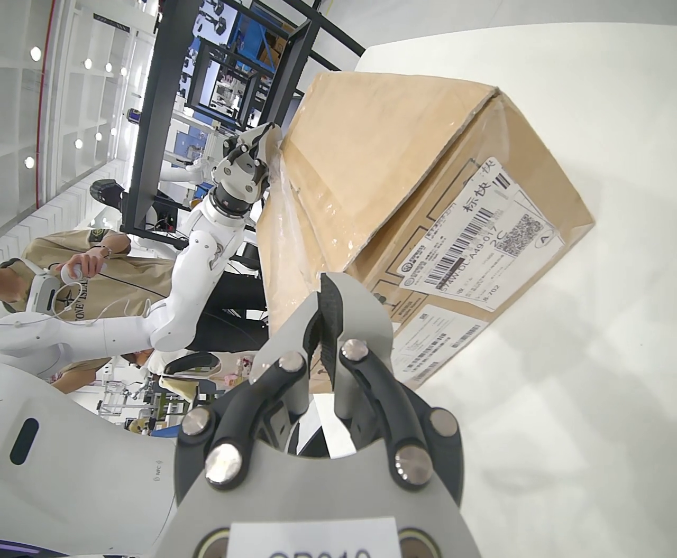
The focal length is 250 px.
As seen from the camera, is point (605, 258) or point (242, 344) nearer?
point (605, 258)

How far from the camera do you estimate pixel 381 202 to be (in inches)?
5.57

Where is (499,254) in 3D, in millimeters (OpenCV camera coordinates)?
(111, -15, 166)

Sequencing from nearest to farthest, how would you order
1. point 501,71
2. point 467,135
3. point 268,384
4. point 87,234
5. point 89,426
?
point 268,384
point 467,135
point 501,71
point 89,426
point 87,234

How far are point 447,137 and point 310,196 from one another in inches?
5.07

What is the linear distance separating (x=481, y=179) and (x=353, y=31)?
2.874m

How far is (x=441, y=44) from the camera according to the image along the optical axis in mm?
371

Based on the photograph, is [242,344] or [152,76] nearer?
[152,76]

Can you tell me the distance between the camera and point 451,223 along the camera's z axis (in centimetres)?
13.9

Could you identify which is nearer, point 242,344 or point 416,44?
point 416,44

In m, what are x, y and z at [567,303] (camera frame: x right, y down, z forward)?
(0.180, 0.020, 0.186)

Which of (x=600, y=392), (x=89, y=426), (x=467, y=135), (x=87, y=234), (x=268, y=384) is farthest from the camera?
(x=87, y=234)

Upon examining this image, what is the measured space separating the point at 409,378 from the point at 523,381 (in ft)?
0.317

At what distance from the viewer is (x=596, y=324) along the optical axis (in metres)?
0.168

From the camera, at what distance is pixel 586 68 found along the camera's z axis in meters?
0.194

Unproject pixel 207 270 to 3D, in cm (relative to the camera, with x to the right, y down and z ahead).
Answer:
(-23.7, -1.1, 47.1)

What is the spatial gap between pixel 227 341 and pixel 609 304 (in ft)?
3.551

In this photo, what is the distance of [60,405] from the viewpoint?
38.2 centimetres

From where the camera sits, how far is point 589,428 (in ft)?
0.521

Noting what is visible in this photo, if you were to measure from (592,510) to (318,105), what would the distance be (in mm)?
406

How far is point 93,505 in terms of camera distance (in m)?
0.349

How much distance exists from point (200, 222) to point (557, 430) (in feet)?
1.656

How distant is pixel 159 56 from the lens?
1.871ft
